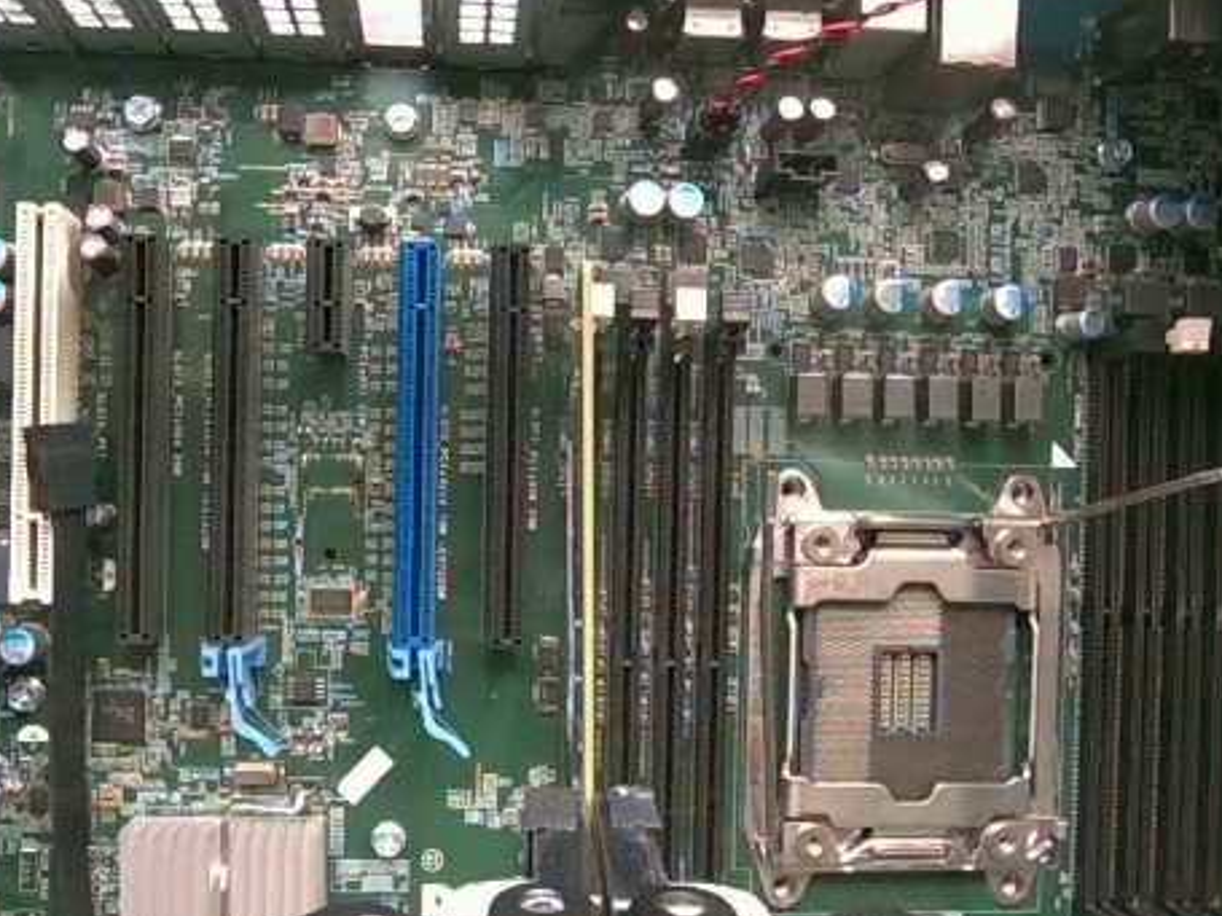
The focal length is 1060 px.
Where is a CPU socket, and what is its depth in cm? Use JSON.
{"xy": [906, 683], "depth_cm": 24.9}
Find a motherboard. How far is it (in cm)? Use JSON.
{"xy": [331, 509], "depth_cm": 24.3}
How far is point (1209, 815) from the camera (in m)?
0.25
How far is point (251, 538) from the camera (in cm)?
23.8
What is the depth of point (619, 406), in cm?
24.4
